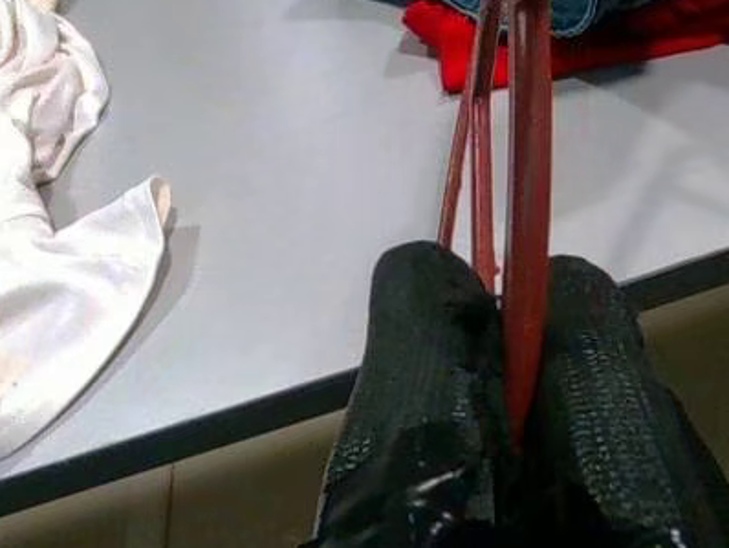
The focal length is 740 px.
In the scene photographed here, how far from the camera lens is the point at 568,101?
0.298 m

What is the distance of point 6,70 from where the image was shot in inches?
16.08

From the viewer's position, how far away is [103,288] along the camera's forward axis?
26.1 centimetres

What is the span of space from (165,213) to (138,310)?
0.187 feet

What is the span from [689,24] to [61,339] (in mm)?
274

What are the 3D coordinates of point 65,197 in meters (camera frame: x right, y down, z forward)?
(-0.134, -0.035, 0.341)

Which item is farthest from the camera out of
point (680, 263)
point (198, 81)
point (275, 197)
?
point (198, 81)

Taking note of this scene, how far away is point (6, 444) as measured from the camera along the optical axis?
0.221m

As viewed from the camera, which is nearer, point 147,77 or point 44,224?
point 44,224

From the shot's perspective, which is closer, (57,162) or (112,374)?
(112,374)

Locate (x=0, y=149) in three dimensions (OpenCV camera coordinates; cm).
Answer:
(-17.3, -6.0, 36.3)

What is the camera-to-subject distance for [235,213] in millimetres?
291

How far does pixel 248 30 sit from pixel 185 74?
0.162ft

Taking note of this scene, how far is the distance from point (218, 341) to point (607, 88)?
187mm

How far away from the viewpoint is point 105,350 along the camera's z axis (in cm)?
24.2

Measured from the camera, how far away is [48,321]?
25.3 centimetres

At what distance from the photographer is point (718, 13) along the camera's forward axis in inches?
11.42
